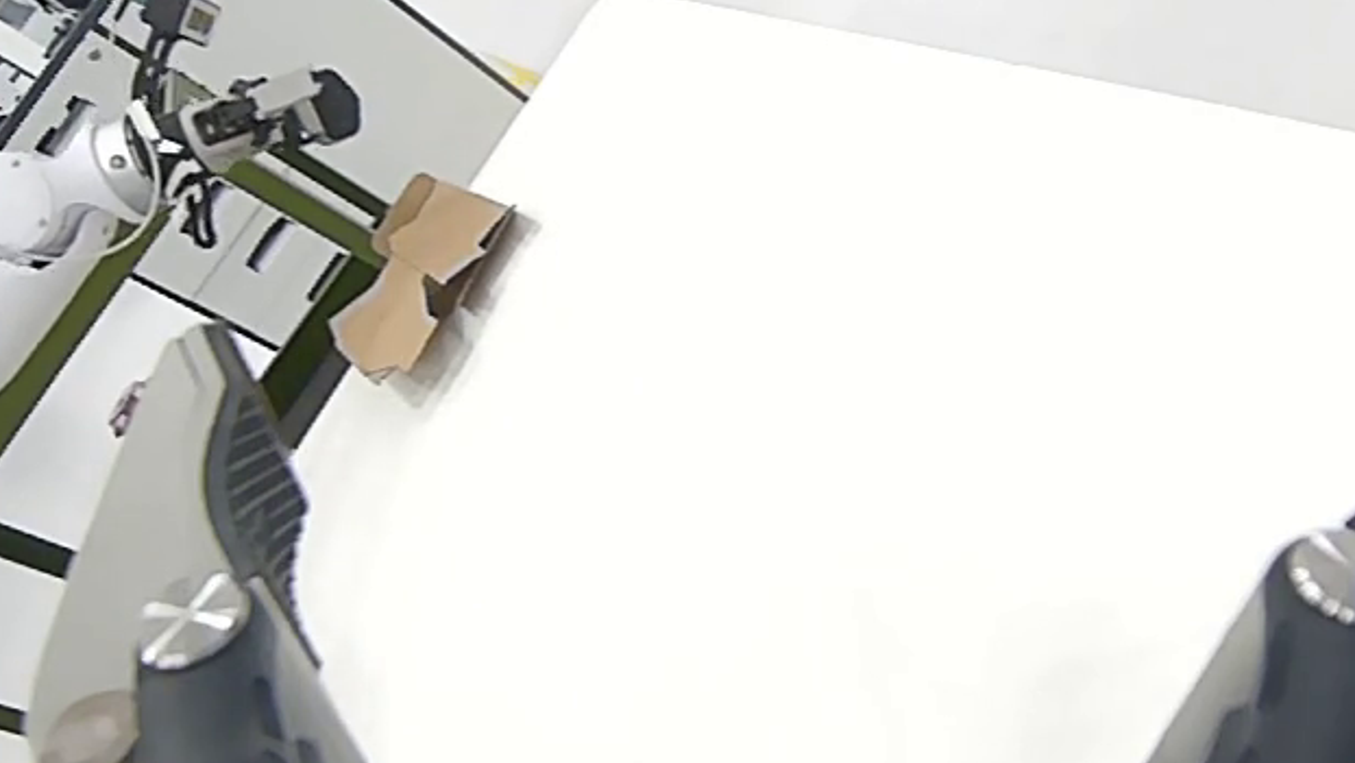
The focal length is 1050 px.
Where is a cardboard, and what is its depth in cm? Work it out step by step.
Pixel: (436, 232)
Endpoints: (354, 364), (463, 191)
Span in pixels = √((463 - 354)² + (364 - 191)²) = 204 px
Actual span ≈ 14.4 cm
Distance = focal length × actual span / span in pixels = 1050 × 14.4 / 204 = 74.1 cm
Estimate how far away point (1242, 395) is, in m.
0.31
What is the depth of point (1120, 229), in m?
0.37
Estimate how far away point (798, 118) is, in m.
0.56
